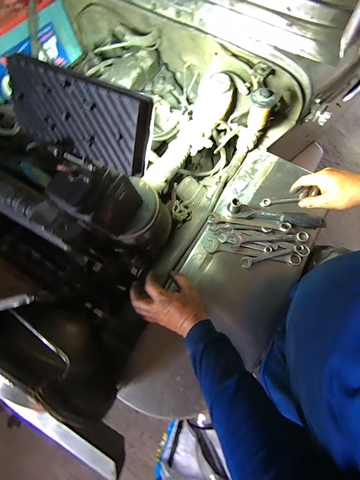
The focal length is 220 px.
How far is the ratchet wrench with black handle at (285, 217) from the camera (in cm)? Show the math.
Opposite edges: (226, 206), (325, 227)
Physical size across the line of sight ≈ 25.4 cm
Size in the image = sqrt((325 - 226)^2 + (227 - 206)^2) = 101 px
Distance = focal length * physical size / size in the image = 220 * 25.4 / 101 = 55.3 cm
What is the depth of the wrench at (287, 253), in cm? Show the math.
Opposite edges: (242, 267), (309, 251)
Physical size across the line of sight ≈ 16.5 cm
Size in the image = sqrt((309 - 242)^2 + (267 - 251)^2) = 69 px
Distance = focal length * physical size / size in the image = 220 * 16.5 / 69 = 52.6 cm
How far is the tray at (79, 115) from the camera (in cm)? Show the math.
Opposite edges: (11, 90), (149, 138)
Physical size across the line of sight ≈ 19.5 cm
Size in the image = sqrt((149 - 11)^2 + (138 - 90)^2) = 146 px
Distance = focal length * physical size / size in the image = 220 * 19.5 / 146 = 29.4 cm
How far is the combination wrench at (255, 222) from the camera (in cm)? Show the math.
Opposite edges: (209, 217), (291, 228)
Physical size across the line of sight ≈ 20.6 cm
Size in the image = sqrt((291 - 209)^2 + (228 - 217)^2) = 83 px
Distance = focal length * physical size / size in the image = 220 * 20.6 / 83 = 54.6 cm
